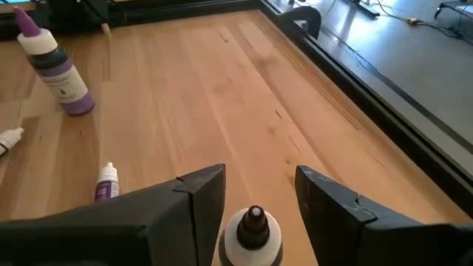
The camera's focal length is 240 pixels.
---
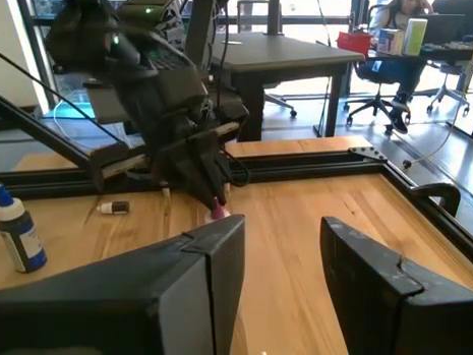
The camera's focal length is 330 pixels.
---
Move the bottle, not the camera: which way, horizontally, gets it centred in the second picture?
Right.

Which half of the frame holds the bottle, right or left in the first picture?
Left.

